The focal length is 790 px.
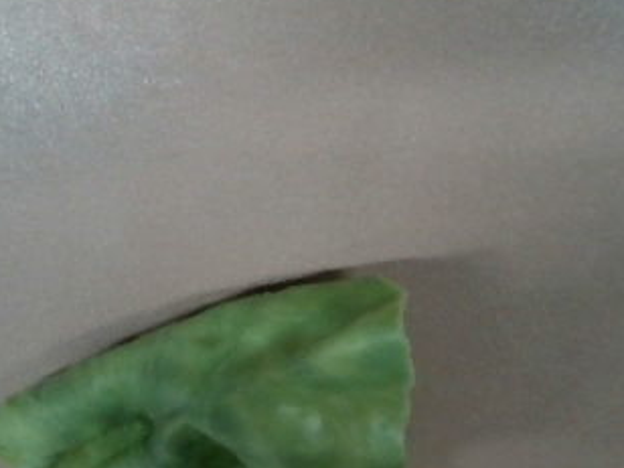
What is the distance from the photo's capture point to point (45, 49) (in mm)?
181

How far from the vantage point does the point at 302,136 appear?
18.6 centimetres

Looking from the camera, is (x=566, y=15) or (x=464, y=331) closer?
(x=566, y=15)

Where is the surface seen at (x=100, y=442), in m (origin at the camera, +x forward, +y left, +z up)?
(0.193, 0.053, -0.052)

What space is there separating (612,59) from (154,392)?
130 millimetres

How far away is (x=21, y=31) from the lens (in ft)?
0.592

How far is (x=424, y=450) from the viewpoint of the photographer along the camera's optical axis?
0.207 meters

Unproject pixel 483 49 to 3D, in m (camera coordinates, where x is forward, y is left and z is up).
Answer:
(0.179, -0.039, 0.042)

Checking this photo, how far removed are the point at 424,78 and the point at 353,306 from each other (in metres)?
0.055

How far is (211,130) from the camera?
186 millimetres

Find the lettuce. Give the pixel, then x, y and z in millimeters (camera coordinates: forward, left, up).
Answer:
[215,456], at (185, 23, -53)

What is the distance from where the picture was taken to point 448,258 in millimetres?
192

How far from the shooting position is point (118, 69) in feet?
0.598

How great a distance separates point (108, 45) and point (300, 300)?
0.074m

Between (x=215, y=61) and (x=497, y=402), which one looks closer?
(x=215, y=61)

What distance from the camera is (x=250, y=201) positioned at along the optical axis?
19.0 cm

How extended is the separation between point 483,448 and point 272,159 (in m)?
0.094
